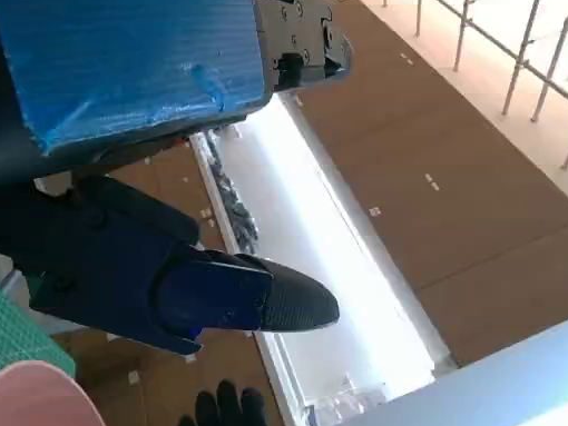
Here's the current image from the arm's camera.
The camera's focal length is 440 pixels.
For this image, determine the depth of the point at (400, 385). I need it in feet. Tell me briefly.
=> Estimated at 6.6 ft.
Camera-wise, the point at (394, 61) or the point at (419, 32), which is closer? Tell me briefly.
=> The closer one is the point at (394, 61).
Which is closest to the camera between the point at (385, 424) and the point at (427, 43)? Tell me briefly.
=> The closer one is the point at (385, 424).
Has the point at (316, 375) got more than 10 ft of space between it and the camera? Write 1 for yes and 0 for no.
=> 0
